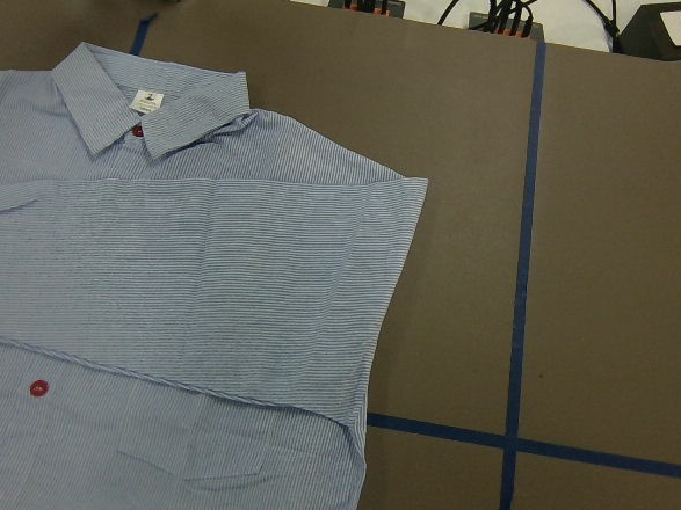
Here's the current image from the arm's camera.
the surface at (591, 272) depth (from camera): 18.4 inches
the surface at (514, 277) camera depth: 18.3 inches
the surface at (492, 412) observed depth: 16.8 inches
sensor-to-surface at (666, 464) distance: 16.3 inches
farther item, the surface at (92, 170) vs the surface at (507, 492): the surface at (92, 170)
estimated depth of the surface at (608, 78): 21.1 inches
